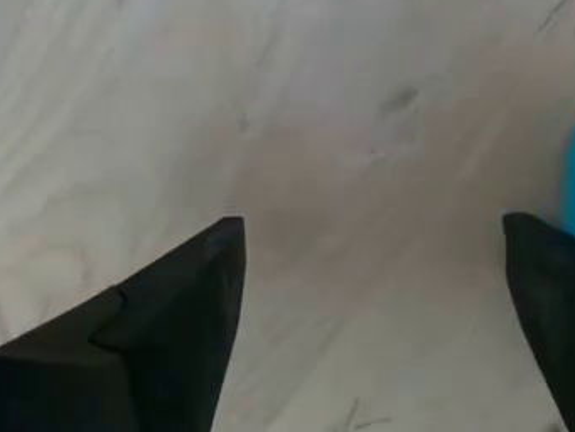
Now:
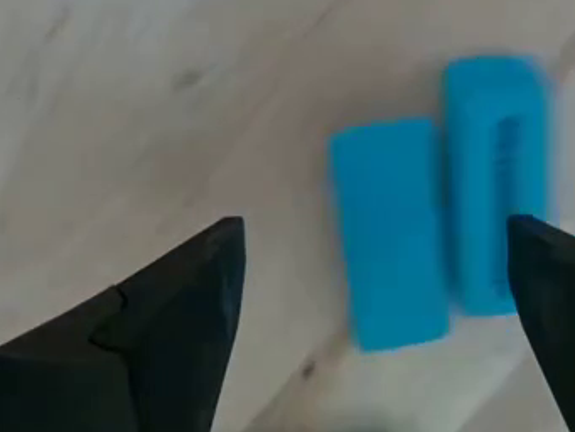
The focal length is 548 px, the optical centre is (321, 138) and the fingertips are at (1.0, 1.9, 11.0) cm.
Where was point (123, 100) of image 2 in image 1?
[335, 126]
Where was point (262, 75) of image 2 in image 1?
[483, 84]
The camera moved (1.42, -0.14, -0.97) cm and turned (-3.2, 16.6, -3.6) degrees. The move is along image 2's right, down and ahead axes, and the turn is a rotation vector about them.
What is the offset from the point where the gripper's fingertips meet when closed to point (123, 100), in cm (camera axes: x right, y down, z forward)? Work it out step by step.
Match in image 1: (335, 126)
Lens distortion: small
Corrected for the turn = (335, 126) rotated by (3.2, -16.6, 3.6) degrees = (174, 90)
Disparity in x = 174 - 123 = 51 px
Pixels from centre = 174 - 321 = -147 px
Depth = (focal length * move right - pixels from centre * move ahead) / disparity = (548 * 1.42 - (-147) * (-0.97)) / 51 = (778.16 - 142.59) / 51 = 635.57 / 51 = 12.5 cm
Right of the camera = (x - centre x) * depth / focal length = (123 - 321) * 12.5 / 548 = -4.5 cm
Down from the camera = (y - centre y) * depth / focal length = (100 - 138) * 12.5 / 548 = -0.9 cm
From the fingertips = (right, down, depth) - fingertips = (-4.5, -0.9, 12.5) - (1.0, 1.9, 11.0) = (-5.5, -2.8, 1.5) cm
Would the fingertips close on that exact spot? no
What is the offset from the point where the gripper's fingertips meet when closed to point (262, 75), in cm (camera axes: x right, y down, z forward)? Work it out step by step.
Match in image 1: (483, 84)
Lens distortion: small
Corrected for the turn = (483, 84) rotated by (3.2, -16.6, 3.6) degrees = (324, 61)
Disparity in x = 324 - 262 = 62 px
Pixels from centre = 324 - 321 = 3 px
Depth = (focal length * move right - pixels from centre * move ahead) / disparity = (548 * 1.42 - 3 * (-0.97)) / 62 = (778.16 - (-2.91)) / 62 = 781.07 / 62 = 12.6 cm
Right of the camera = (x - centre x) * depth / focal length = (262 - 321) * 12.6 / 548 = -1.4 cm
Down from the camera = (y - centre y) * depth / focal length = (75 - 138) * 12.6 / 548 = -1.4 cm
From the fingertips = (right, down, depth) - fingertips = (-1.4, -1.4, 12.6) - (1.0, 1.9, 11.0) = (-2.4, -3.3, 1.6) cm
Would the fingertips close on that exact spot? no
